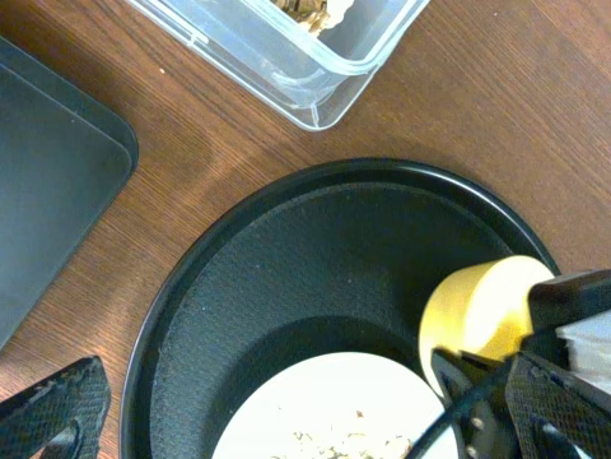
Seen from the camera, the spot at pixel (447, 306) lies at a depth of 29 centimetres.
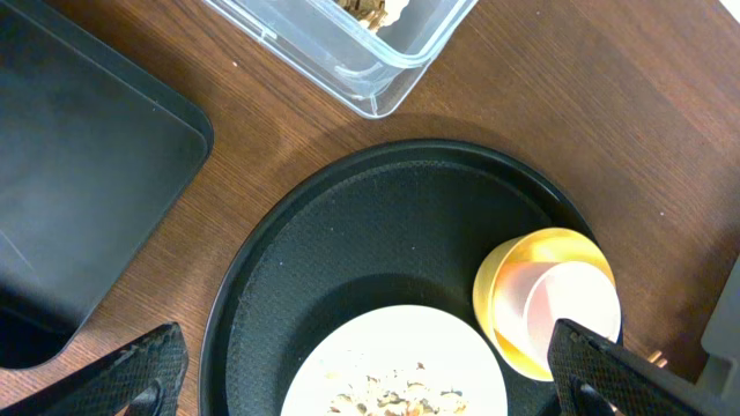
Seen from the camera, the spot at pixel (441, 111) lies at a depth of 33 centimetres.
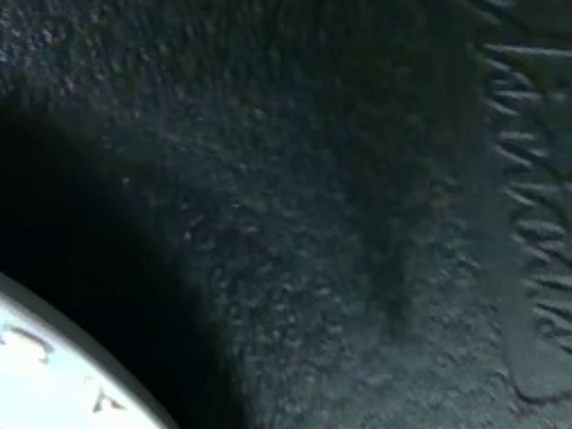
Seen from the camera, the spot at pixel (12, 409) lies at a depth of 11 centimetres.
